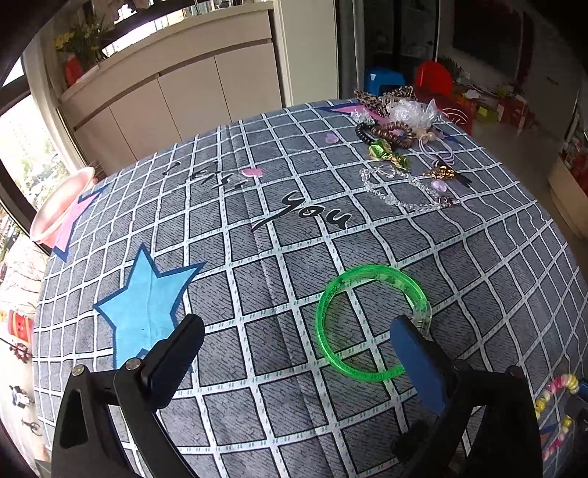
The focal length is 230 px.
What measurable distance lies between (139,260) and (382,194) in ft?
0.79

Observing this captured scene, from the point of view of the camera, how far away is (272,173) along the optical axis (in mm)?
229

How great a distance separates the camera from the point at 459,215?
0.18m

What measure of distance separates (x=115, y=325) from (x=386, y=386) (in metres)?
0.22

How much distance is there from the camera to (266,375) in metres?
0.12

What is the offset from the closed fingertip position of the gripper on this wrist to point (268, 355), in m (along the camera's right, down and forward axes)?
(-0.018, 0.031, 0.001)

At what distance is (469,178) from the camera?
0.21m

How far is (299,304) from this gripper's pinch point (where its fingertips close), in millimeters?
19

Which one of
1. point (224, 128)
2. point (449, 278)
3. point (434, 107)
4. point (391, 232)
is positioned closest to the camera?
point (449, 278)

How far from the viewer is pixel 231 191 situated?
21.8 cm

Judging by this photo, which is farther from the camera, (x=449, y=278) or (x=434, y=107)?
(x=434, y=107)

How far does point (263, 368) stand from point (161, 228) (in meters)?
0.17

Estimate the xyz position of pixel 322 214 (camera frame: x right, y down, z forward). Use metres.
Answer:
(0.022, -0.032, 0.191)

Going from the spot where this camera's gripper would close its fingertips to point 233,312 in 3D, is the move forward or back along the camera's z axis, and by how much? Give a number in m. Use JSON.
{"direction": "forward", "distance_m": 0.019}

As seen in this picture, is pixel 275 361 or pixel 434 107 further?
pixel 434 107

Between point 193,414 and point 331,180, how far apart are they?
231 mm

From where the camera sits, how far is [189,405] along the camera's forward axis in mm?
113

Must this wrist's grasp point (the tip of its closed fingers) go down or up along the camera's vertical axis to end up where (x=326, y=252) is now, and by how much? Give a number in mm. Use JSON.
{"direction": "up", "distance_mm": 34}

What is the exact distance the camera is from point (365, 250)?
0.17 m

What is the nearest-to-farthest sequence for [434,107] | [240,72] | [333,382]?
[333,382] < [434,107] < [240,72]

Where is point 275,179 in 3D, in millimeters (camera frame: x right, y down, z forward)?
(-22, -74, 223)

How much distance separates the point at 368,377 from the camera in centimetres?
11.6

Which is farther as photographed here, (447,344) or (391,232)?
(391,232)

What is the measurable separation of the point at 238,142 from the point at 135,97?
100.0 cm

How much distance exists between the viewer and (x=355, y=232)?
0.18 meters

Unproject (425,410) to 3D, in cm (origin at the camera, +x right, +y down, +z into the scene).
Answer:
(8.1, 10.0, 9.9)

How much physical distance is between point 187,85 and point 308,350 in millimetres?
1191
